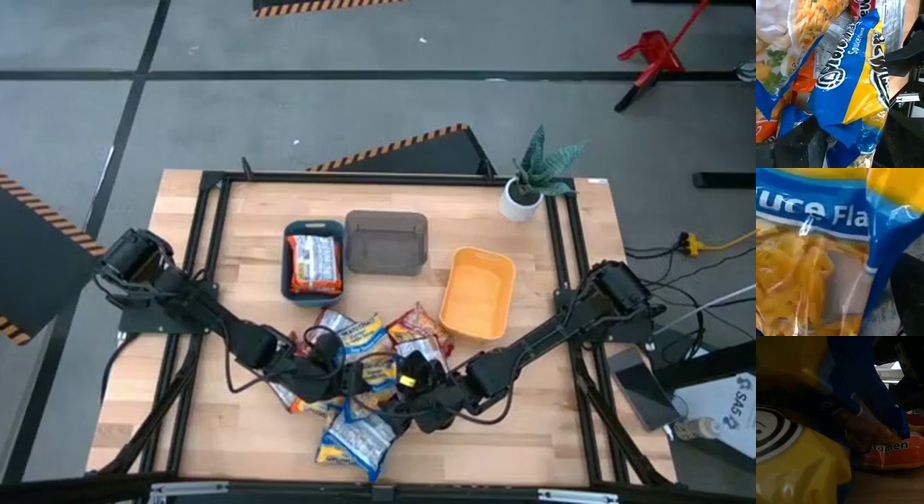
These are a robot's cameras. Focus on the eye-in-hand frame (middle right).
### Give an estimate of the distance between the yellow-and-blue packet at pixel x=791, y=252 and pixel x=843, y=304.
approx. 21 mm

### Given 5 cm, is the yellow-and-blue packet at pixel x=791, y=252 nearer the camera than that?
no

